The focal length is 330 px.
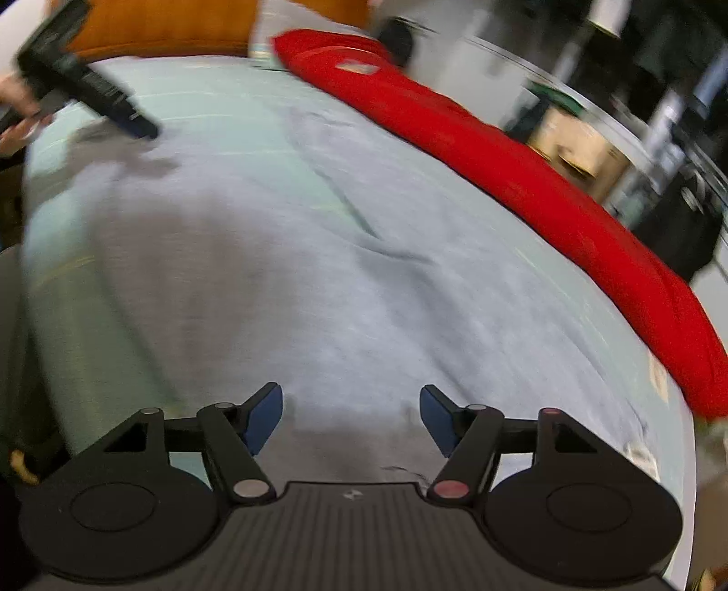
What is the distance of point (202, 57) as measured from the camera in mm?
936

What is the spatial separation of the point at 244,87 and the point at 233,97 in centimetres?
14.1

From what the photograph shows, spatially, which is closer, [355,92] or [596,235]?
[596,235]

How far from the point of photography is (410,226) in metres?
0.453

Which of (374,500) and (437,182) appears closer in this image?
(374,500)

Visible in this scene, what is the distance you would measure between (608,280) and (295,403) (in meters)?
0.809

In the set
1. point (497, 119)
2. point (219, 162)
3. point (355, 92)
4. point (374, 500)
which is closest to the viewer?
point (374, 500)

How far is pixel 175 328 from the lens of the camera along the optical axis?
22.0 cm

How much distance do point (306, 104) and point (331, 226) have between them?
0.612 meters

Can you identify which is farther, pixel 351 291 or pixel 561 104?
pixel 561 104

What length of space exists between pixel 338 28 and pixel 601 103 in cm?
190.7

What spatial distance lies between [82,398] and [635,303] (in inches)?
39.26

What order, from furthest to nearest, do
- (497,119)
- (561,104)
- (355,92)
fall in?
(497,119) > (561,104) > (355,92)

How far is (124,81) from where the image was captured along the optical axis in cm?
57.1

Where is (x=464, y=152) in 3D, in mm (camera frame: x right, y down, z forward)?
(277, -396, 744)

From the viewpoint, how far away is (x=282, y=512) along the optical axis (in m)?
0.054

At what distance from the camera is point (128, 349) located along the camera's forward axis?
0.201m

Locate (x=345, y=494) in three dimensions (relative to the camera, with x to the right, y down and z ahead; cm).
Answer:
(-0.2, 3.7, 6.1)

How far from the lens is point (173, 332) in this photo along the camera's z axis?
218 millimetres

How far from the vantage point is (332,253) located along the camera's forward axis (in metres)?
0.338

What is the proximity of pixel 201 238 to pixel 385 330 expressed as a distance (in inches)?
7.38

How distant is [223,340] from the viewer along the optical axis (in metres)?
0.227

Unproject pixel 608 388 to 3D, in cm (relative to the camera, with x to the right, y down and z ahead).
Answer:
(36.9, 11.2, 37.7)
